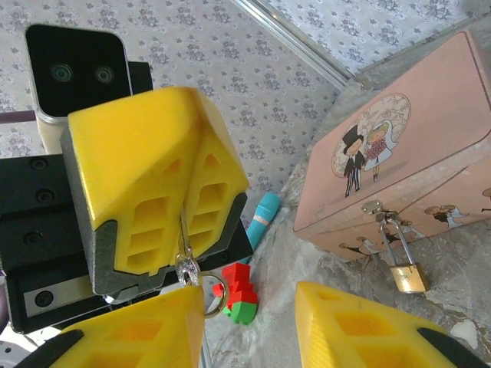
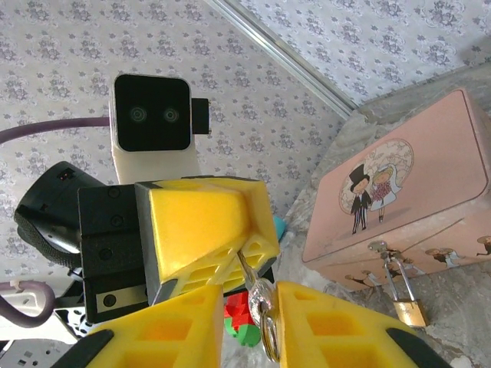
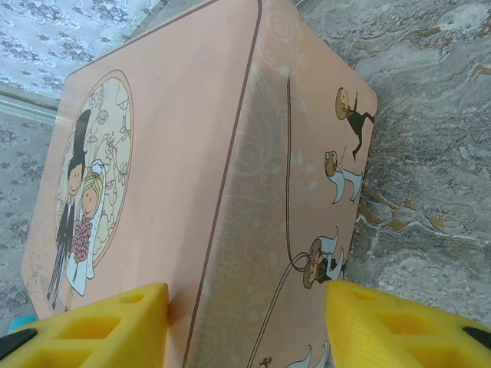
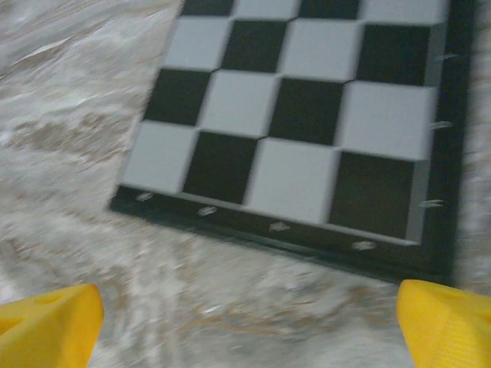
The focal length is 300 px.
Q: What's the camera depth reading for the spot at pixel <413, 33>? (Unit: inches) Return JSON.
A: {"result_in": 6.4}
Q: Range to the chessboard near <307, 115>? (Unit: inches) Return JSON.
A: {"result_in": 6.4}
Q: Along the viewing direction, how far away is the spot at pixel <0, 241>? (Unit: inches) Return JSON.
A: {"result_in": 9.2}
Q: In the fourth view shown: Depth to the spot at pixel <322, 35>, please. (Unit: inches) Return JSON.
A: {"result_in": 6.9}
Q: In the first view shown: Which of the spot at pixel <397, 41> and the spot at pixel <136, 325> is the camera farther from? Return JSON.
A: {"result": "spot at pixel <397, 41>"}
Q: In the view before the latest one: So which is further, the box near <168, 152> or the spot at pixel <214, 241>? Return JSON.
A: {"result": "box near <168, 152>"}
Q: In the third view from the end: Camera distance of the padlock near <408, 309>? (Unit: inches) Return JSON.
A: {"result_in": 12.1}
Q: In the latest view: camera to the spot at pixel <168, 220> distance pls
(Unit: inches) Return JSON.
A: {"result_in": 6.5}
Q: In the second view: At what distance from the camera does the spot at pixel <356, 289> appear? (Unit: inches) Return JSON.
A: {"result_in": 16.1}
